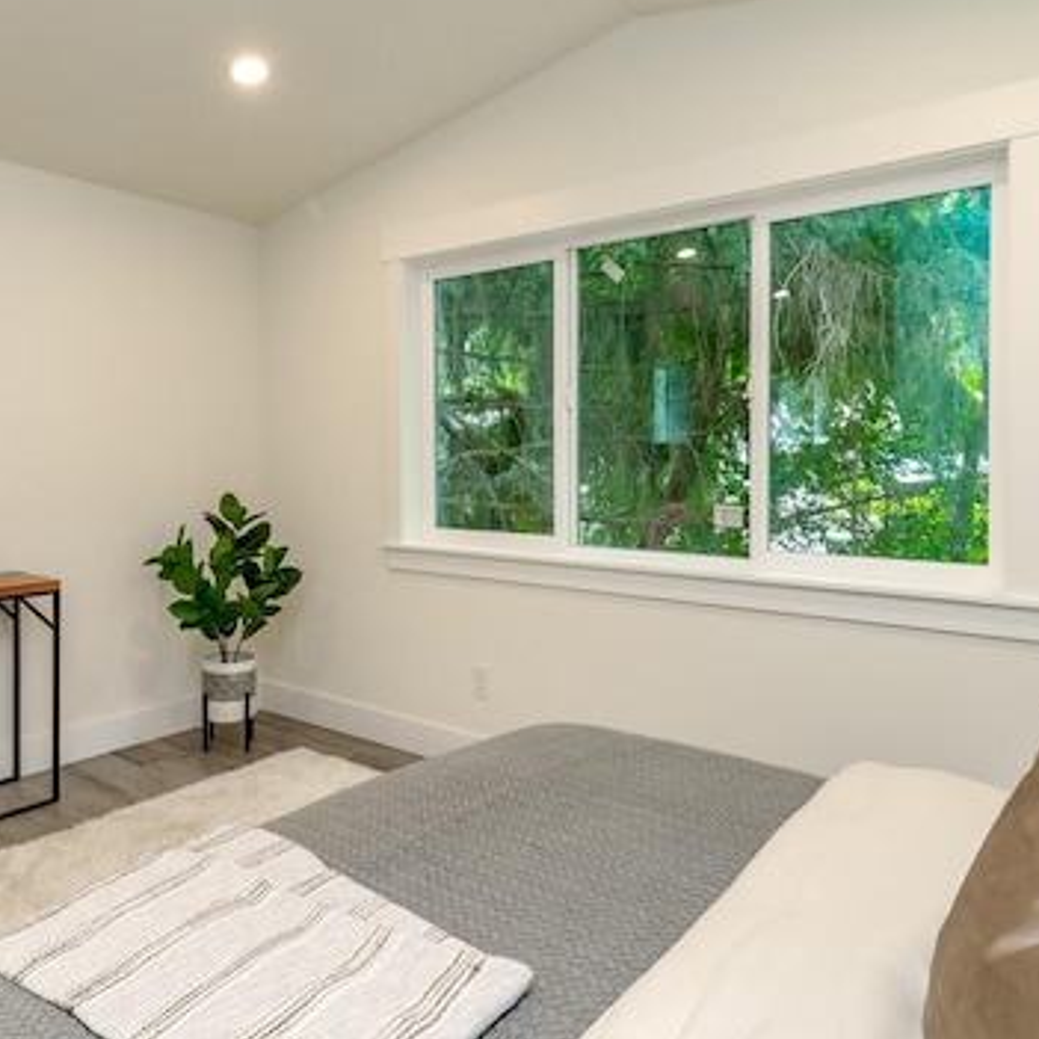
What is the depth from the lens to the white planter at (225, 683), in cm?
371.9
